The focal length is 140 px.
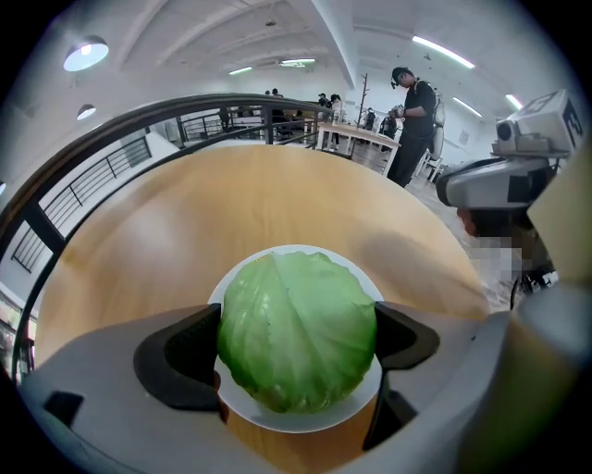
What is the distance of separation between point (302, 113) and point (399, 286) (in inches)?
176.93

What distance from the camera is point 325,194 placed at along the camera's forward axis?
225 mm

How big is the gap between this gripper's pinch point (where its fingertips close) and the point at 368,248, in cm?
9.7

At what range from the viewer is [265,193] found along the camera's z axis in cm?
21.8

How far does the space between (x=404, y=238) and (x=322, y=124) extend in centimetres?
181.0

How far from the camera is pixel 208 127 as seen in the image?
364.8 centimetres

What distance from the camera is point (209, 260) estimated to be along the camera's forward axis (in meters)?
0.13

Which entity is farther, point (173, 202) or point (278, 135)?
point (278, 135)

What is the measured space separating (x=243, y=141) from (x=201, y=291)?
4.61 m

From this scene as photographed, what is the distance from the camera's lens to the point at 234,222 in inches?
6.69

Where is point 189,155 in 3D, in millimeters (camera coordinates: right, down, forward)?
(-393, -295, 396)

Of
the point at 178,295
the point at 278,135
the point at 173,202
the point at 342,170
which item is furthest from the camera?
the point at 278,135

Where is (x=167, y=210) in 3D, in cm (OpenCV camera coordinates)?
(-21.6, -4.3, 18.4)

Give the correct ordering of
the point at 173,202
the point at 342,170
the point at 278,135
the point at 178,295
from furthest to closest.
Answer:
the point at 278,135, the point at 342,170, the point at 173,202, the point at 178,295

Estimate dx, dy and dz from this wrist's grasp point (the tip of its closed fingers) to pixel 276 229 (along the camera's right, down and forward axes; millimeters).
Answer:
(-32, -62, 56)

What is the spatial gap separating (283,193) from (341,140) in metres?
4.54

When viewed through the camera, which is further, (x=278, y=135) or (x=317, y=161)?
(x=278, y=135)

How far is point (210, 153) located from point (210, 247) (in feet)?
1.44

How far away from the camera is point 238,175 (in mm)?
264

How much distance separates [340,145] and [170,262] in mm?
4516

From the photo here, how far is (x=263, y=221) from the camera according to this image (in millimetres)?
174

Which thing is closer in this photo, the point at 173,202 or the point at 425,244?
the point at 425,244

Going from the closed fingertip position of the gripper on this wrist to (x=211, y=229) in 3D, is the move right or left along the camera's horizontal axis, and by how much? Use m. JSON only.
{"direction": "left", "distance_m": 0.115}

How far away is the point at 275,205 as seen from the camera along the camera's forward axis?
19.7 centimetres

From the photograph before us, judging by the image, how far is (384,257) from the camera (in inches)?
5.73

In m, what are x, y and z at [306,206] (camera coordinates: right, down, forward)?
(0.015, -0.043, 0.199)
